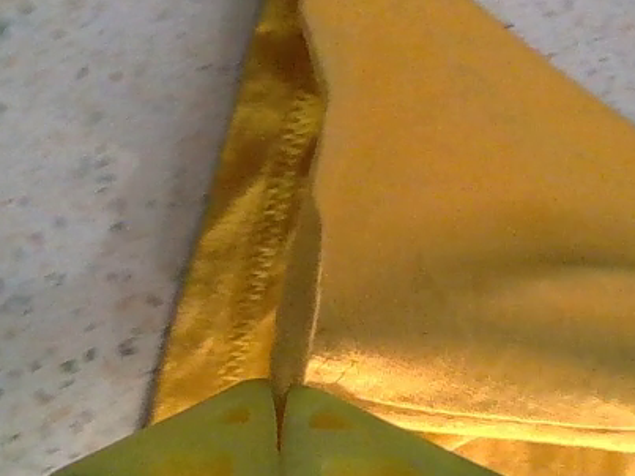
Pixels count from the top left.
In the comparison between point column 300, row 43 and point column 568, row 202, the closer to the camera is point column 300, row 43.
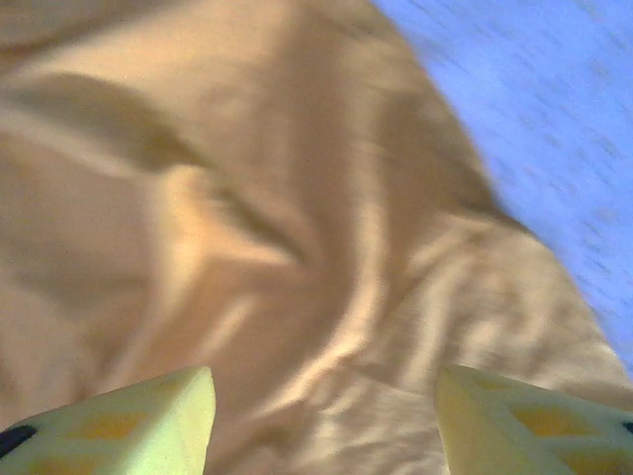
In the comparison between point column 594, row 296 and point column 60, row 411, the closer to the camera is point column 60, row 411.
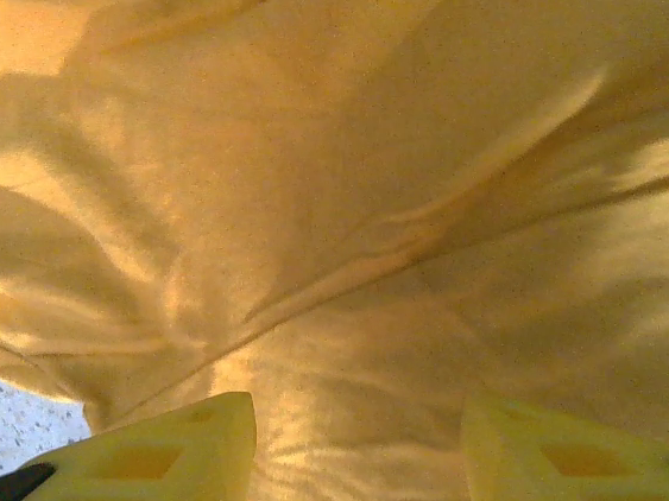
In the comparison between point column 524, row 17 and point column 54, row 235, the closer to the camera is point column 524, row 17.
